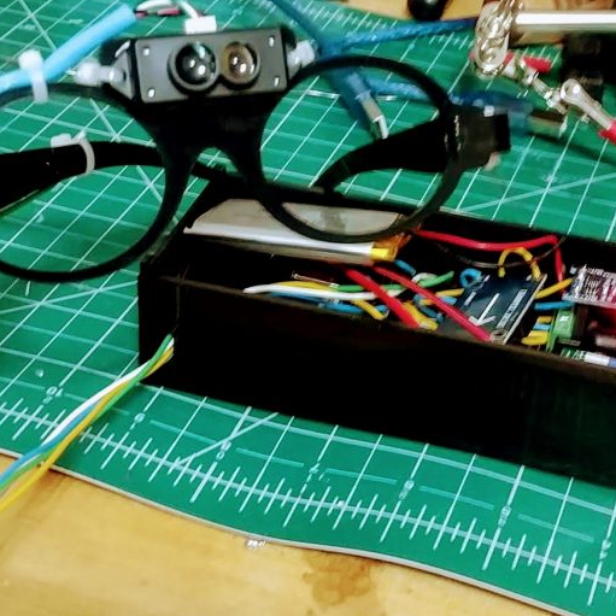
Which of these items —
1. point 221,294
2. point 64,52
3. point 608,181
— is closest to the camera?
point 64,52

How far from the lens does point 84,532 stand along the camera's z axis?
1.52 feet

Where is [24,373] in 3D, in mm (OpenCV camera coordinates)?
(-121, 27, 522)

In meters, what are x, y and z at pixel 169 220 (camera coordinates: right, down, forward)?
(-0.05, -0.03, 0.45)

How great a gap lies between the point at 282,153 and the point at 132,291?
0.14 metres

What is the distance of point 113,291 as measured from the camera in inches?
22.2

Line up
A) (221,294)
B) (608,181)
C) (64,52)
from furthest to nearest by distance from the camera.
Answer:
(608,181) > (221,294) > (64,52)

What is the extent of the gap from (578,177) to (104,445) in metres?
0.31

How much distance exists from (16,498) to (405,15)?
0.45 m

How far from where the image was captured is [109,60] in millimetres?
408

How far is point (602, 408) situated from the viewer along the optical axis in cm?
46

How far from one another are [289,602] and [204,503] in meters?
0.05

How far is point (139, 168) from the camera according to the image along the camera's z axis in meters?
0.64

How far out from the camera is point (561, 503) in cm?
47

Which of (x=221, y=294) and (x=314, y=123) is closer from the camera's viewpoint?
(x=221, y=294)

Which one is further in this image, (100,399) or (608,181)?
(608,181)

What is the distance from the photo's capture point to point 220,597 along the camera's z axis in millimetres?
442

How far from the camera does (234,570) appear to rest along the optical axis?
1.48 feet

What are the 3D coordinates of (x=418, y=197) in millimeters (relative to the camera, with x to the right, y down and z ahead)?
(59, -59, 630)

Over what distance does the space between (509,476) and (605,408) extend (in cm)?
5

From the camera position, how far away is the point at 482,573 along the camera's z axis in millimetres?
445

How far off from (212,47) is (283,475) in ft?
0.57
